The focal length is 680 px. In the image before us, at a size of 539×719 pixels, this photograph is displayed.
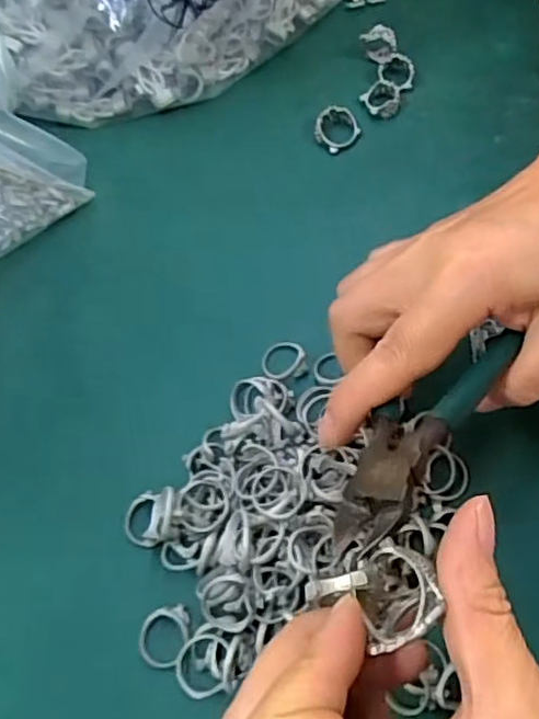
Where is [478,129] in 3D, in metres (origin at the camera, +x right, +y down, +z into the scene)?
(0.128, -0.142, 0.395)

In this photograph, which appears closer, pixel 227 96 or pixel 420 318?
pixel 420 318

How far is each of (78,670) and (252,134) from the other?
0.291m

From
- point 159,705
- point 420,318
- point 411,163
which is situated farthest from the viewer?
point 411,163

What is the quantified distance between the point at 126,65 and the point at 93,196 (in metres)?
0.089

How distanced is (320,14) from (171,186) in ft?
0.539

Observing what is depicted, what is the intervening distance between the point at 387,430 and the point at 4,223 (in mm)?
268

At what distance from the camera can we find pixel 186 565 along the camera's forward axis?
30.6 cm

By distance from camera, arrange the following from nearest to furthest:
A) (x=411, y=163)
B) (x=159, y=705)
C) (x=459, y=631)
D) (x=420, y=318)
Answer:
(x=459, y=631) → (x=420, y=318) → (x=159, y=705) → (x=411, y=163)

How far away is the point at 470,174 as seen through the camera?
0.390 metres

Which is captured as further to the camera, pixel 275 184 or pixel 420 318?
pixel 275 184

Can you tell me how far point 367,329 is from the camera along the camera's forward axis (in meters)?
0.259

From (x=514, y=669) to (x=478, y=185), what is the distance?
0.289 meters

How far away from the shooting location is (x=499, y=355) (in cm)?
24.6

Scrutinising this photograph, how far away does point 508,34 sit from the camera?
16.44 inches

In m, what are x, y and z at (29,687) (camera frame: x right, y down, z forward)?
(-0.094, 0.130, 0.306)

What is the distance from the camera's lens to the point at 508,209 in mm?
240

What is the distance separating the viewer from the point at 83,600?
0.323 meters

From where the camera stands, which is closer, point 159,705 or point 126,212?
point 159,705

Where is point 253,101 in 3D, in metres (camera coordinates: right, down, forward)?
(-0.010, -0.164, 0.420)

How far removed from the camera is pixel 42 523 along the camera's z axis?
1.102 ft

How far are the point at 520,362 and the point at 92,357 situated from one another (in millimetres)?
224

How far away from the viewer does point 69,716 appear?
300mm
